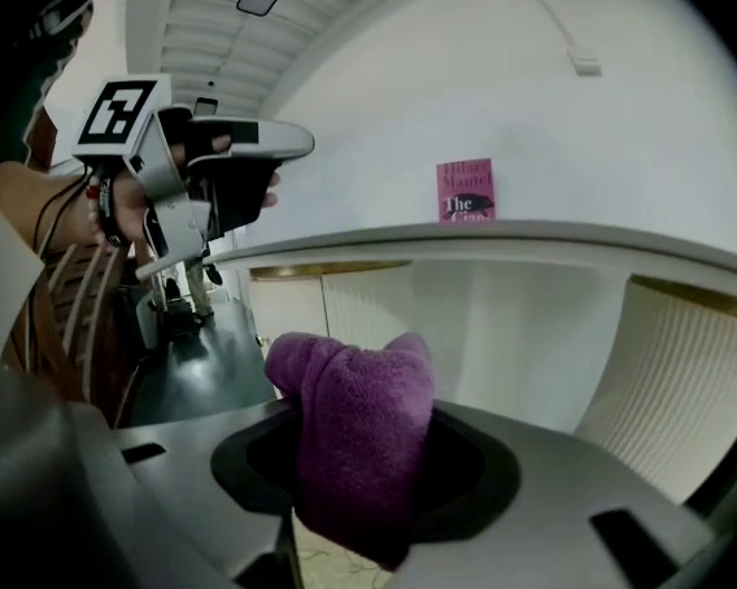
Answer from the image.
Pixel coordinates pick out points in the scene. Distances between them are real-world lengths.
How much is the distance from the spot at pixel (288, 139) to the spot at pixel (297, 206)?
1231 millimeters
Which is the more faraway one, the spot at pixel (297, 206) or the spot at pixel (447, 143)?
the spot at pixel (297, 206)
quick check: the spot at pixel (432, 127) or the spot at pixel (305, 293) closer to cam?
the spot at pixel (305, 293)
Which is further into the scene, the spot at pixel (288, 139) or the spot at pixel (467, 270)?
the spot at pixel (467, 270)
